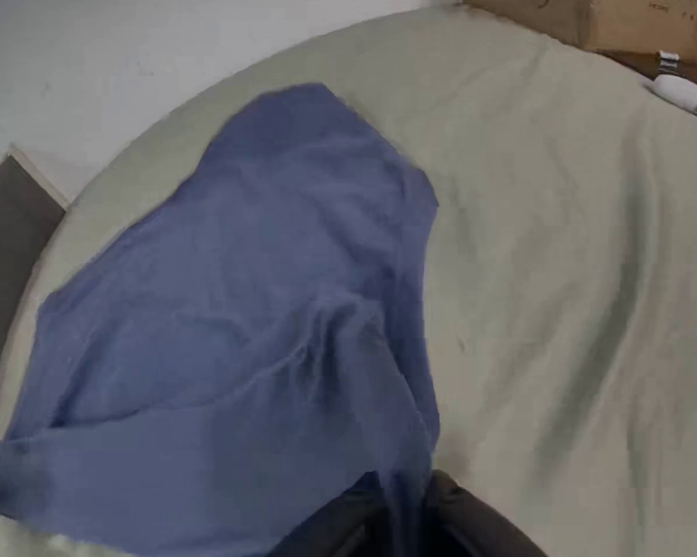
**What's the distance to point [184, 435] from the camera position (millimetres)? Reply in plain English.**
The distance between the lens and point [184, 435] is 191 mm.

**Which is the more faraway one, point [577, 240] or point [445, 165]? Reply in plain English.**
As for point [577, 240] and point [445, 165], the farther away is point [445, 165].

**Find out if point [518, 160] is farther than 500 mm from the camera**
No

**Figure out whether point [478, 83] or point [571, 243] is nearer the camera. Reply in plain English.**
Depth-wise, of point [571, 243] and point [478, 83], the nearer is point [571, 243].

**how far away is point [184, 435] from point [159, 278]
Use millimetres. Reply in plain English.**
distance from point [159, 278] to point [184, 435] is roughly 162 mm

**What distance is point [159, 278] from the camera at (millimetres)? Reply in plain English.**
Looking through the camera, point [159, 278] is about 294 mm away.

